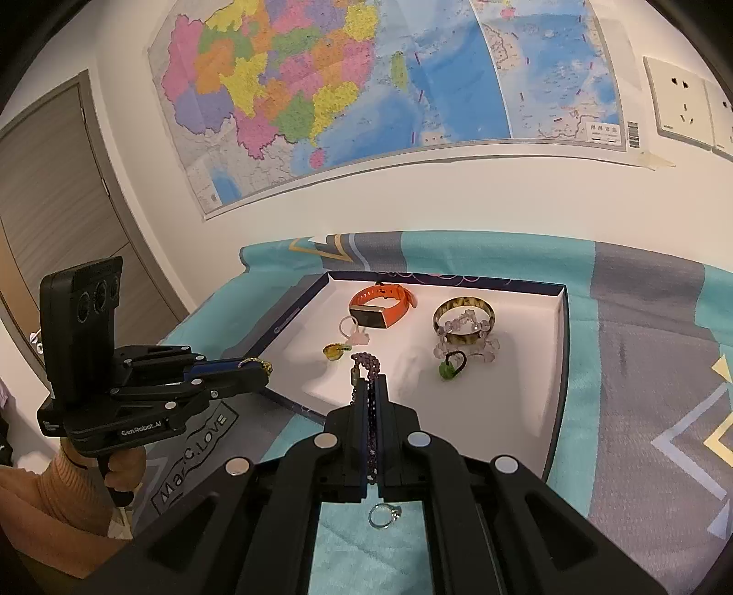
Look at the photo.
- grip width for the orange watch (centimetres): 6.5
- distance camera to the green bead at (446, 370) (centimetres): 22.0
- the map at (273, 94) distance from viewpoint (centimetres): 31.8
